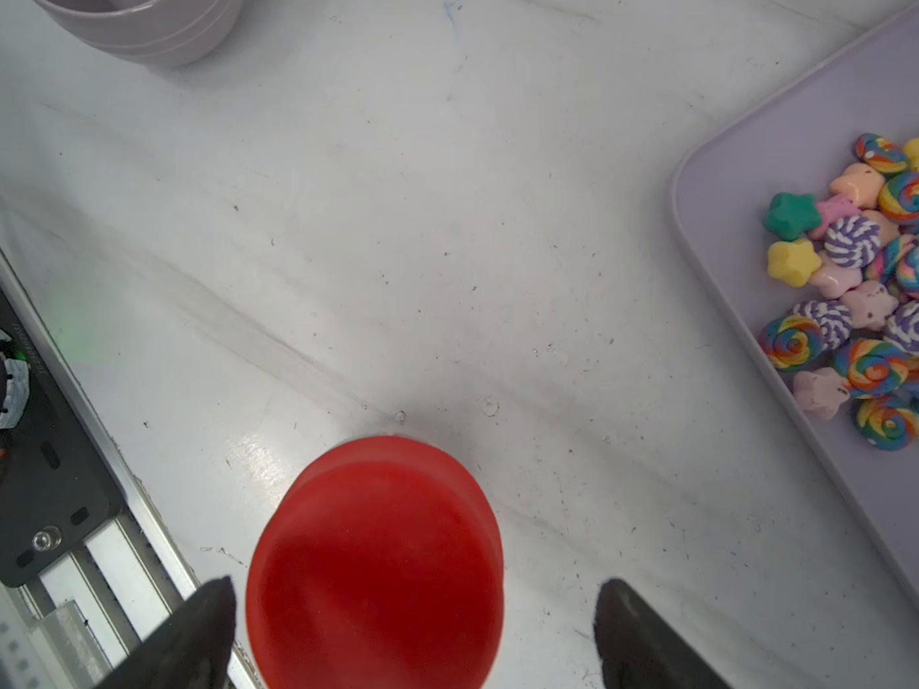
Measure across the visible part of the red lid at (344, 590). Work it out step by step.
Physical size ≈ 6.3 cm
Opposite edges: (246, 590), (504, 590)
Size in pixels = 504 − 246 = 258 px
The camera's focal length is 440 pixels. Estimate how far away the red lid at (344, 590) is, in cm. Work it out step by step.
Depth = focal length × physical size / size in pixels = 440 × 6.3 / 258 = 10.7 cm
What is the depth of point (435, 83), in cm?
25.5
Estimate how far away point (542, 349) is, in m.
0.240
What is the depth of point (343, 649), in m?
0.105
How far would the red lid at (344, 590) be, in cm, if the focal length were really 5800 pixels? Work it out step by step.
Depth = focal length × physical size / size in pixels = 5800 × 6.3 / 258 = 141.6 cm
